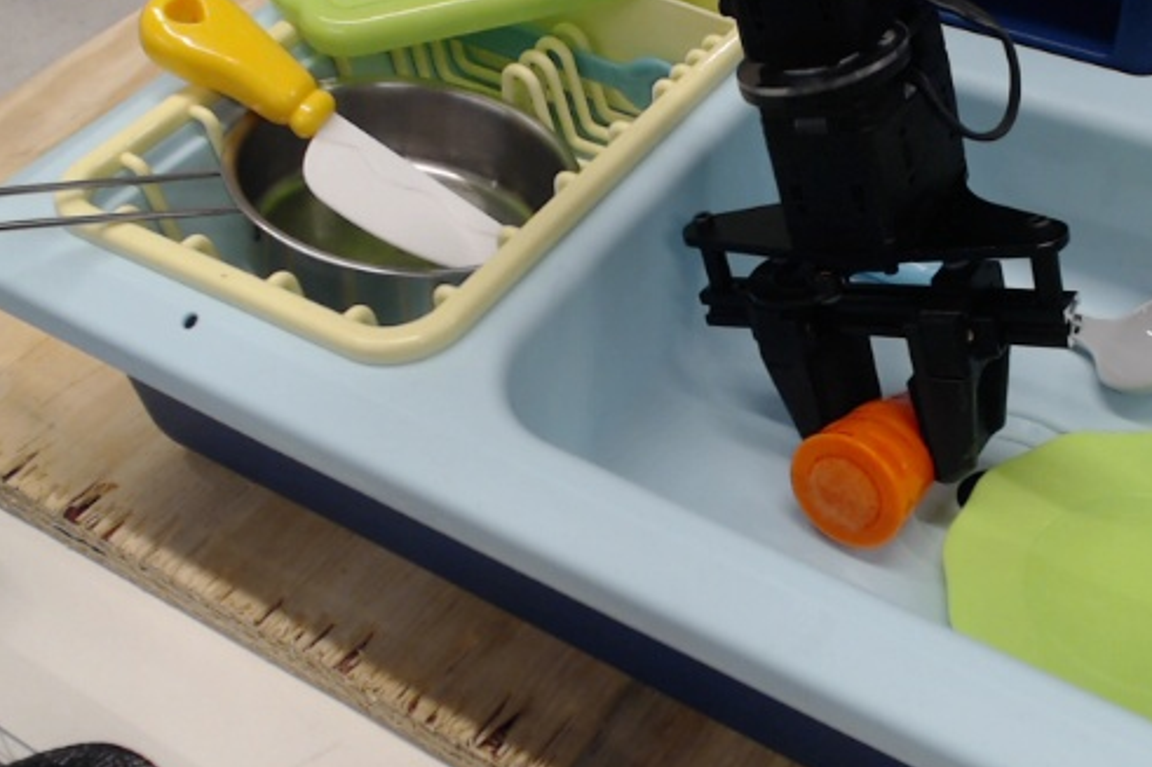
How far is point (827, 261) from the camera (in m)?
0.34
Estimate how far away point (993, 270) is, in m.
0.34
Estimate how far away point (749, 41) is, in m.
0.32
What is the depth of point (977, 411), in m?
0.34
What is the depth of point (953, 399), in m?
0.34
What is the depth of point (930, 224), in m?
0.34
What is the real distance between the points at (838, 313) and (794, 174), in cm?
4.1
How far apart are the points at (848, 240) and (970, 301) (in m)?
0.03
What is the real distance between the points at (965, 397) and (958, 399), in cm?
0.2
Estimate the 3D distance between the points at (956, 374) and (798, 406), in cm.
4.9
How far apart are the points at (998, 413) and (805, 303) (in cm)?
5.7
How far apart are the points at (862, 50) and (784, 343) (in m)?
0.08
